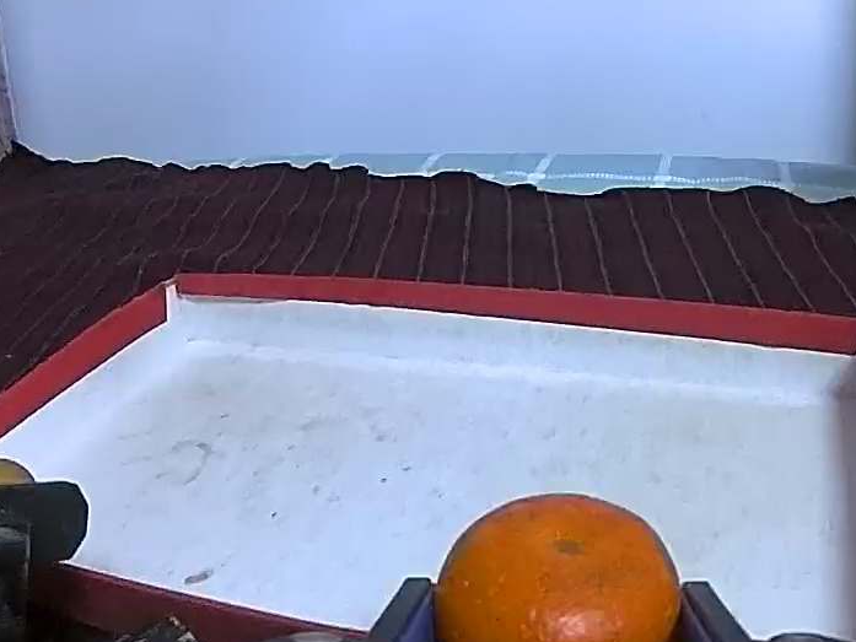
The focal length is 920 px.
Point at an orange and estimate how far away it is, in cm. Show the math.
Position in the image: (558, 626)
Edge pixels: (436, 614), (679, 614)
Size in the image = 679 - 436 = 243 px
Actual size: about 3.5 cm
Depth = focal length * actual size / size in the image = 920 * 3.5 / 243 = 13.3 cm
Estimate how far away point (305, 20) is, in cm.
93.1
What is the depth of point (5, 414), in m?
0.30
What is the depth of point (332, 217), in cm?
56.3
